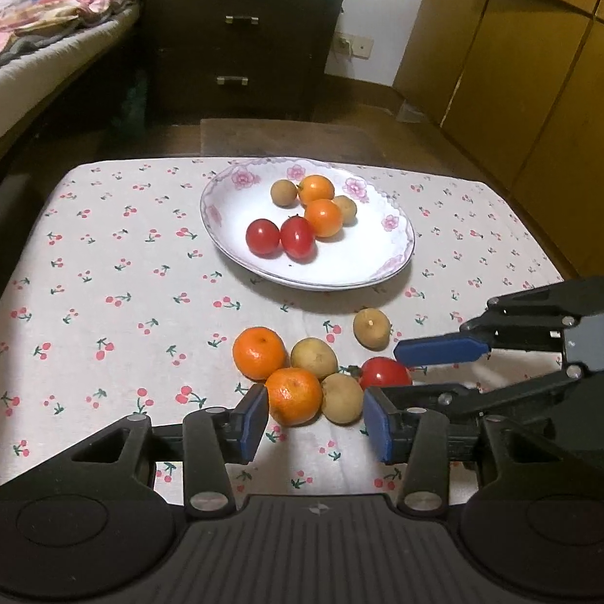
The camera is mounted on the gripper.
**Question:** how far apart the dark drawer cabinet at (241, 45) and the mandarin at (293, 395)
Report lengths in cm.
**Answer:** 100.1 centimeters

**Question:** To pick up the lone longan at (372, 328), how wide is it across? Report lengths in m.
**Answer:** 0.027 meters

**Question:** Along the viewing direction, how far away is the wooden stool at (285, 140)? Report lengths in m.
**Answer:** 0.468 meters

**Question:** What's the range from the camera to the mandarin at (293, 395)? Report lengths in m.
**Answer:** 0.194 meters

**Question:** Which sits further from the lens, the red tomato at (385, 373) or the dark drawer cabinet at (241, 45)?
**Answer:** the dark drawer cabinet

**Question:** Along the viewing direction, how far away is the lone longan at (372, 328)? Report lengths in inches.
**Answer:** 9.6 inches

